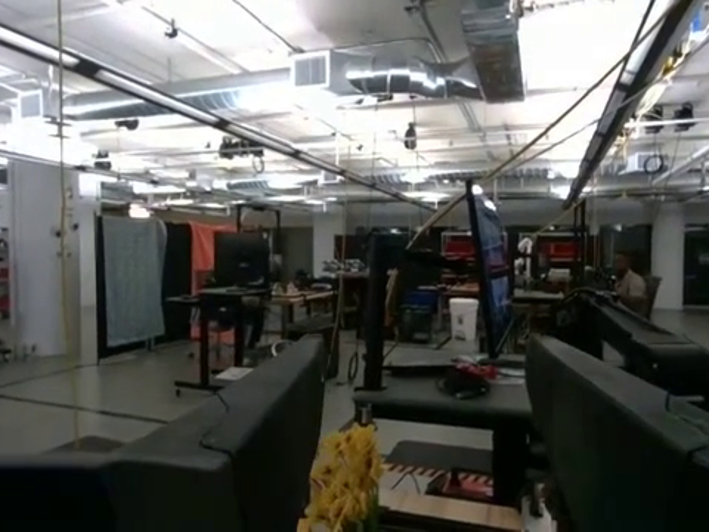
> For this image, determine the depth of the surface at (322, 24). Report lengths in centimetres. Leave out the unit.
339
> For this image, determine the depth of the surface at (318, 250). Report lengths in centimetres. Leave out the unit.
527
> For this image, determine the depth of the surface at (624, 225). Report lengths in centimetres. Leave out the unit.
464
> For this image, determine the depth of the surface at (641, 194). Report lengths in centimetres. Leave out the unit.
460
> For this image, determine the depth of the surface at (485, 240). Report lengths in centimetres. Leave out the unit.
113
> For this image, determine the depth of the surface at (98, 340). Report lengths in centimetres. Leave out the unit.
506
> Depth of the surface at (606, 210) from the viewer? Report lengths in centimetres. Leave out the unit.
466
